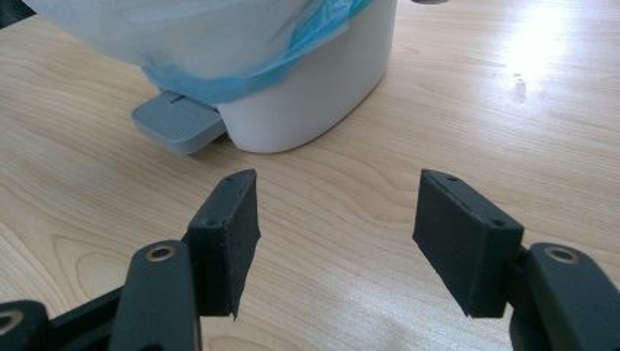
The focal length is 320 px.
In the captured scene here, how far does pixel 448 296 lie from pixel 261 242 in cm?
9.7

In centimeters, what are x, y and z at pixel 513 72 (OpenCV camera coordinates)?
(16.5, -8.3, 25.4)

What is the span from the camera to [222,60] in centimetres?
15.5

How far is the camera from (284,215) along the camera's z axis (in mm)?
186

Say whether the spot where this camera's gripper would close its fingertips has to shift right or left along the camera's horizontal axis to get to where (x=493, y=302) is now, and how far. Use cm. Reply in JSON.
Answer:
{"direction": "right", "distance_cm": 3.4}

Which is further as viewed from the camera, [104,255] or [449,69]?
[449,69]

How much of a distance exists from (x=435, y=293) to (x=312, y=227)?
7.0cm

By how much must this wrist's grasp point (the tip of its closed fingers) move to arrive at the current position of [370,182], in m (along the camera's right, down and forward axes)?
(0.029, -0.002, 0.083)

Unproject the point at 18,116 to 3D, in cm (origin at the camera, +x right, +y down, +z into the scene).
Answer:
(-27.2, -5.5, 29.5)

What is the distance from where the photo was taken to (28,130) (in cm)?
27.7

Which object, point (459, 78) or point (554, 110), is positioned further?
point (459, 78)

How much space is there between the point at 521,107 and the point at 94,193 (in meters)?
0.30

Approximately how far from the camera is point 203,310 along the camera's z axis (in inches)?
2.92

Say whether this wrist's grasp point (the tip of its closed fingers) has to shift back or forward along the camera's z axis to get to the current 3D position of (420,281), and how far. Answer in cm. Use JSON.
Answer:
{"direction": "forward", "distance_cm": 3.9}

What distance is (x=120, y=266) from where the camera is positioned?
0.573 feet

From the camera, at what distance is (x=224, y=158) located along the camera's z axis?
22.4cm

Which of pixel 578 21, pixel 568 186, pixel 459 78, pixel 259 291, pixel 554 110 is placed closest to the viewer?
pixel 259 291

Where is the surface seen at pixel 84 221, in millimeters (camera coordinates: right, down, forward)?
(-143, 29, 200)

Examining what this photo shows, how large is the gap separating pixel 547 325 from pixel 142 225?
199 mm

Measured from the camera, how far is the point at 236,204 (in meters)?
0.08

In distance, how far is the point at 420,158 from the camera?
0.20m

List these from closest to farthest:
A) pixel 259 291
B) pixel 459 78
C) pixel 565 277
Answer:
1. pixel 565 277
2. pixel 259 291
3. pixel 459 78

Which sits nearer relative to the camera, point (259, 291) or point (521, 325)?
point (521, 325)

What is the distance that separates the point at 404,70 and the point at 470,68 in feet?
0.17

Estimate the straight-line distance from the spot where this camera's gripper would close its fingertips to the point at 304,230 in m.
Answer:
0.07

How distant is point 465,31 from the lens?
0.31m

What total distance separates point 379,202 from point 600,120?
161mm
